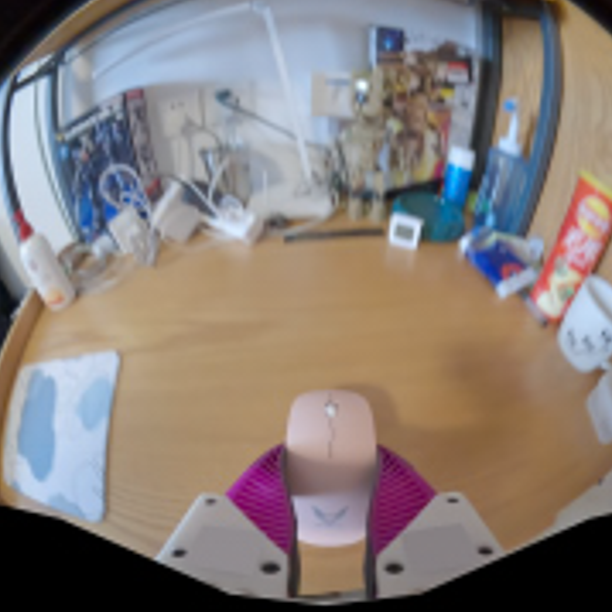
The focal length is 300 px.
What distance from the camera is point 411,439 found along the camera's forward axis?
0.231 m

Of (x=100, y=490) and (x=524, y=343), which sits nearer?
(x=100, y=490)

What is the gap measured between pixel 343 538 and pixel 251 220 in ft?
1.328

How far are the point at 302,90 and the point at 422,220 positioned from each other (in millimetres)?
314

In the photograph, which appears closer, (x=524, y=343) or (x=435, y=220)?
(x=524, y=343)

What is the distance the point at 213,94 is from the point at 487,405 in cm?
63.2

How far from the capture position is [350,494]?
0.120 meters

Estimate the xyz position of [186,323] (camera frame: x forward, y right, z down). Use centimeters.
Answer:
(34.8, -14.8, 1.8)

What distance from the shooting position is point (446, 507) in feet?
0.261

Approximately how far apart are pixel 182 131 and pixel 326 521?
0.621 metres

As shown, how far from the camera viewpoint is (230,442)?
24.1cm

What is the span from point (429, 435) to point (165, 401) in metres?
0.259

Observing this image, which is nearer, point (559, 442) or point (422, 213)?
point (559, 442)

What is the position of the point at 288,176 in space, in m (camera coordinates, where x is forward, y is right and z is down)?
(0.564, -0.037, -0.263)

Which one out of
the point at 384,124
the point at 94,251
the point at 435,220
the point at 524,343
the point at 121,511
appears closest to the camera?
the point at 121,511

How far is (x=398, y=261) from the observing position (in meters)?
0.405

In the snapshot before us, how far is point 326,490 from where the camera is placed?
12.1cm

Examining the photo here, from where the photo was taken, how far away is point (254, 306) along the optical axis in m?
0.359

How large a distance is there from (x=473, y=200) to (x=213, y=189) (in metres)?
0.464

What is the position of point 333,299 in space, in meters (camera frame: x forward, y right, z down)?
(0.359, 0.033, -0.009)

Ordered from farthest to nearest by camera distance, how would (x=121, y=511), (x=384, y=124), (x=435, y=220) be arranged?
(x=435, y=220) → (x=384, y=124) → (x=121, y=511)

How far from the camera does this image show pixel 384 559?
2.34 inches

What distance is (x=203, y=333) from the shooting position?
1.097ft
